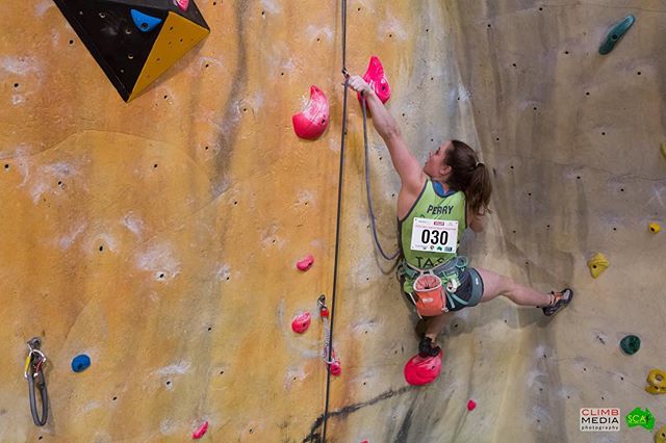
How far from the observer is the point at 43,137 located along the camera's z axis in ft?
4.55

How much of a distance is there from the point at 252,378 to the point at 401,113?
1.07m

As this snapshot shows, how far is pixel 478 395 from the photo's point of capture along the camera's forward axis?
2.64 m

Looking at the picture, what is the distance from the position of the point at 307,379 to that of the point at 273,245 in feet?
1.79

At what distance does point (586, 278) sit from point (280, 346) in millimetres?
1344

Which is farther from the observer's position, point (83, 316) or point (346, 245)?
point (346, 245)

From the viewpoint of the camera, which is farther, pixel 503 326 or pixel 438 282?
pixel 503 326

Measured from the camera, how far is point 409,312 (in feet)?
7.69

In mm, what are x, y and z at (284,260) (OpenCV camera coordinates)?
(-160, 129, 1909)

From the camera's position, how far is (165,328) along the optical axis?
1.71 metres

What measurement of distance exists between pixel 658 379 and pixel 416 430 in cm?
102

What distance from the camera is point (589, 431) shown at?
2.58 m

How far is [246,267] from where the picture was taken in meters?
1.83

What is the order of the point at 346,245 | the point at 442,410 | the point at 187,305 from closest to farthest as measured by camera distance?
the point at 187,305 → the point at 346,245 → the point at 442,410

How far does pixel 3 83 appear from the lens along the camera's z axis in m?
1.32

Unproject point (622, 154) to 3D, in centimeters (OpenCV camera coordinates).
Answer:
(112, -26, 222)

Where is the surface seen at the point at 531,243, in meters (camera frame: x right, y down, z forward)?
(0.85, 0.10, 2.47)

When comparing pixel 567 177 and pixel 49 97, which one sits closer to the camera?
pixel 49 97

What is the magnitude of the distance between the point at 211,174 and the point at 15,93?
0.54 metres

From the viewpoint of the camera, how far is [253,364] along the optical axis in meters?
1.93

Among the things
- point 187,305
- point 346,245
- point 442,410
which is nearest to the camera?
point 187,305

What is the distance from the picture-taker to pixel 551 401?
264 cm

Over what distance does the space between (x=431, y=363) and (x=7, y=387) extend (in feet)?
5.05
